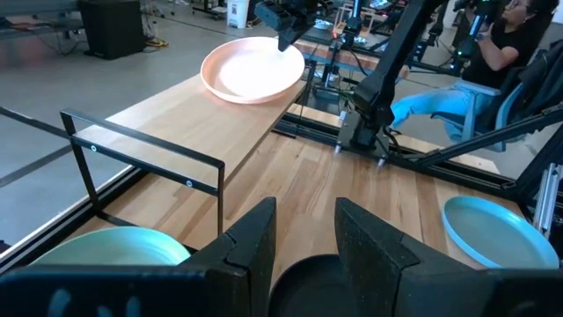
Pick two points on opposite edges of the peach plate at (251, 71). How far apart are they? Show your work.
Real size ~ 18.7 cm
Edges: (201, 70), (303, 70)
Apparent size = 303 - 201 = 102 px
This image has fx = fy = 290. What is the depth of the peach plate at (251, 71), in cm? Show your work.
Distance from the camera = focal length * real size / apparent size = 290 * 18.7 / 102 = 53.2 cm
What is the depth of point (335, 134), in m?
0.749
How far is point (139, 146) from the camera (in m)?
0.340
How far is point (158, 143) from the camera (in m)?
0.299
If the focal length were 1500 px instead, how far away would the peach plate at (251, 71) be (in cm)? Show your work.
Distance from the camera = focal length * real size / apparent size = 1500 * 18.7 / 102 = 275.0 cm
